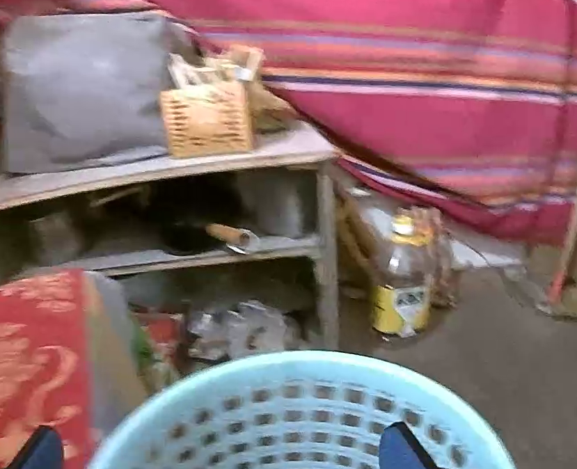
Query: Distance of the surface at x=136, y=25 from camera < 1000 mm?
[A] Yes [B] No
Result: A
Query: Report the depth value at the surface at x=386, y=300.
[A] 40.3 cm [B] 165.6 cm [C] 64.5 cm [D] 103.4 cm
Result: D
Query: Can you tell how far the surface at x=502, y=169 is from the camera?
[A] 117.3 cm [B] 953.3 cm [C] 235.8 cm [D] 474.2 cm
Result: A
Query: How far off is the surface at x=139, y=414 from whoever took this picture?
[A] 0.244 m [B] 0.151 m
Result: A
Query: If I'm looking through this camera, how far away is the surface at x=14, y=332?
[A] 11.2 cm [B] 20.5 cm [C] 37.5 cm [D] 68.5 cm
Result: C
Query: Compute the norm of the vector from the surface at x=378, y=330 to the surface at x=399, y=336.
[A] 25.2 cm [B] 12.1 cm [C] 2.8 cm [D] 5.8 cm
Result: D
